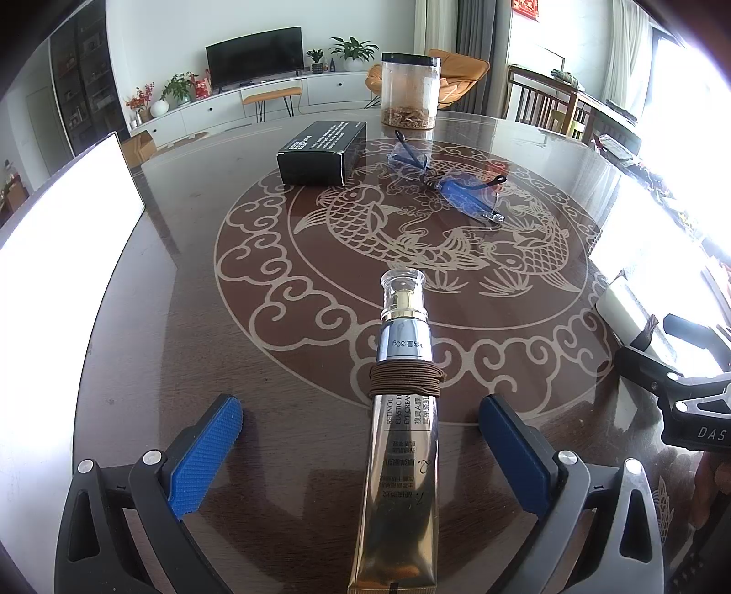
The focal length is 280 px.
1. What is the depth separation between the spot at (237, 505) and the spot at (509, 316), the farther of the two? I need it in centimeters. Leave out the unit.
5.5
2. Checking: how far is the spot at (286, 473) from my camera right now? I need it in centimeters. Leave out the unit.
10.1
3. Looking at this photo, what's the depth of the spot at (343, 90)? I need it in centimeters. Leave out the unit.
196.2
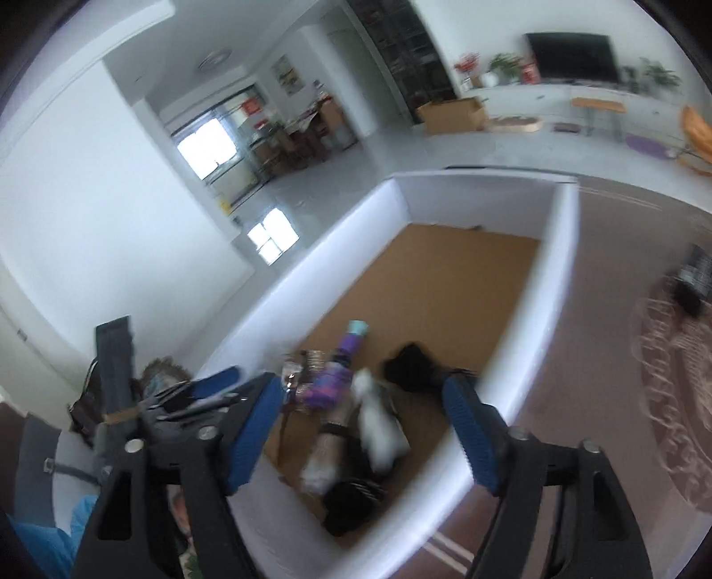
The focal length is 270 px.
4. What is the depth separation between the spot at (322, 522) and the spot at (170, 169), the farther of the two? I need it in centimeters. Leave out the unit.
120.3
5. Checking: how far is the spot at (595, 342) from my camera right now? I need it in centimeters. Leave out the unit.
20.4
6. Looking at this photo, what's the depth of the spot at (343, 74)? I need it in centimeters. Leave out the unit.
300.2
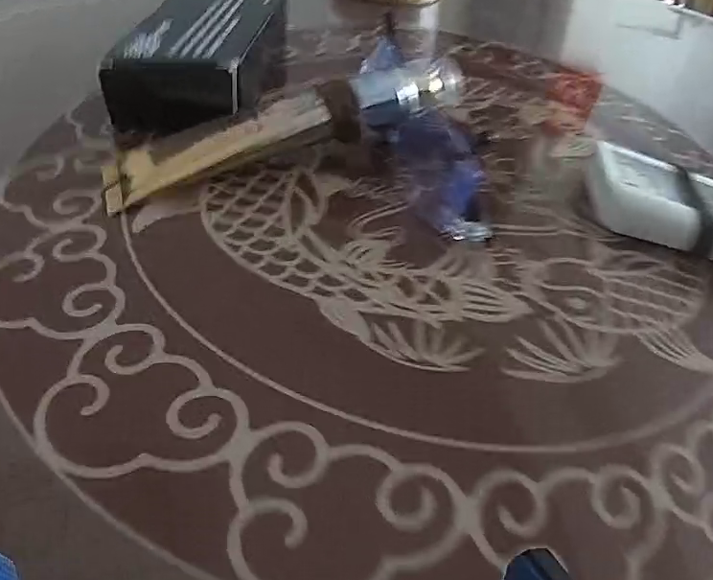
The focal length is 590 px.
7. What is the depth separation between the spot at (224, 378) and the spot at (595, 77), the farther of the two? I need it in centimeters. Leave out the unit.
20.4
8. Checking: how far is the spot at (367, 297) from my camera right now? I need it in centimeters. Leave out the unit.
19.0
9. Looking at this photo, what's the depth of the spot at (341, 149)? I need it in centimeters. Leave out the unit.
24.9
